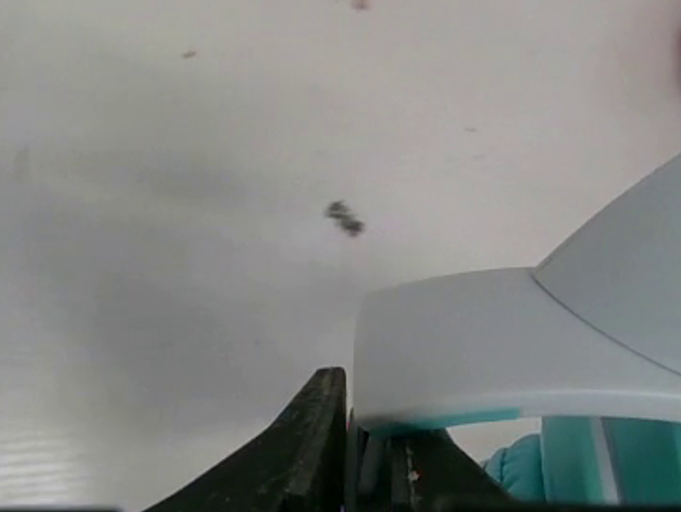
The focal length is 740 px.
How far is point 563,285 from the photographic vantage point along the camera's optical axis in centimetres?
11.0

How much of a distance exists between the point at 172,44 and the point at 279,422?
0.261 metres

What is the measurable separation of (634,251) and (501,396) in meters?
0.029

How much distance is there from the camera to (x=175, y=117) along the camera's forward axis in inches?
13.68

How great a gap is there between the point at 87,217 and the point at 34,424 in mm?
95

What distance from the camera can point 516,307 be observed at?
0.366 ft

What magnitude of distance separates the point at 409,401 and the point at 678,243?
0.044 meters

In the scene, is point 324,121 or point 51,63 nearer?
point 51,63

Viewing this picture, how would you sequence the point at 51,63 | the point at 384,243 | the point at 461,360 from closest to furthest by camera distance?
the point at 461,360, the point at 51,63, the point at 384,243

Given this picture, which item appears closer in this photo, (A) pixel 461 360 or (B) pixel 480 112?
(A) pixel 461 360

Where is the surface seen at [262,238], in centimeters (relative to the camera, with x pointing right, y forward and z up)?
(-4.0, 39.1, 0.9)

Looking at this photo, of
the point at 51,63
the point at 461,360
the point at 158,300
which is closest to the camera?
the point at 461,360

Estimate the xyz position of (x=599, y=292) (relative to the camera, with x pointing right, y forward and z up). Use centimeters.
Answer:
(3.8, 10.6, -0.5)

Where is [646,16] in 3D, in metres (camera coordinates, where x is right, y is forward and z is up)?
(0.244, 0.582, 0.191)

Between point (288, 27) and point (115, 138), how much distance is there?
105mm

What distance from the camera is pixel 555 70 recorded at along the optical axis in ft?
1.710

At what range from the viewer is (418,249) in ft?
1.532

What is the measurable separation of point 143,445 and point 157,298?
0.247ft

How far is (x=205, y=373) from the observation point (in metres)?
0.385

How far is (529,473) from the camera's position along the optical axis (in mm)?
146

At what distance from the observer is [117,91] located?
329 millimetres

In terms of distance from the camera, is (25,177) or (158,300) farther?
(158,300)

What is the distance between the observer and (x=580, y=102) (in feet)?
1.797
